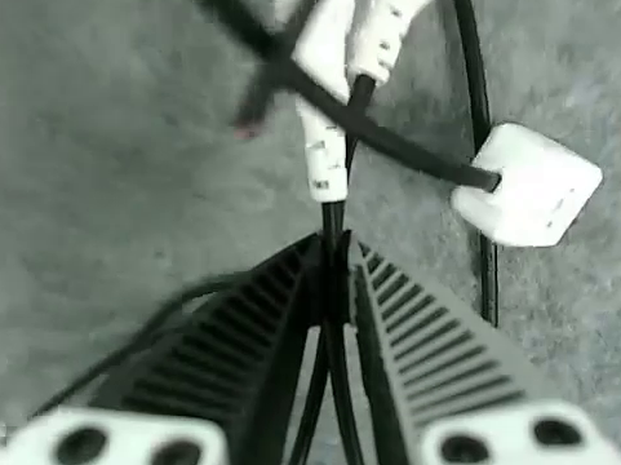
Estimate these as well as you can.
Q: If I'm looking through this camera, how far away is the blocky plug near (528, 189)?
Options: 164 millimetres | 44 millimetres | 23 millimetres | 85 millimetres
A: 164 millimetres
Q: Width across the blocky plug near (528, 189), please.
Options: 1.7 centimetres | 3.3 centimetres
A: 3.3 centimetres
